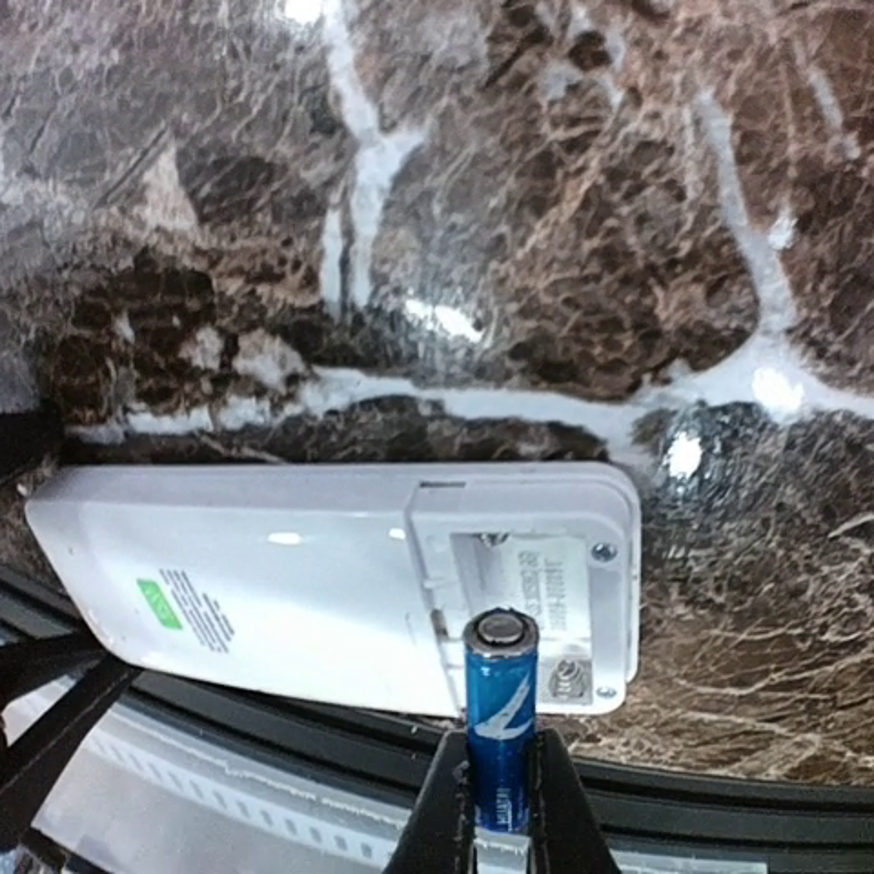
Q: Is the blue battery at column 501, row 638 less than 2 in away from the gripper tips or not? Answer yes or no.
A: Yes.
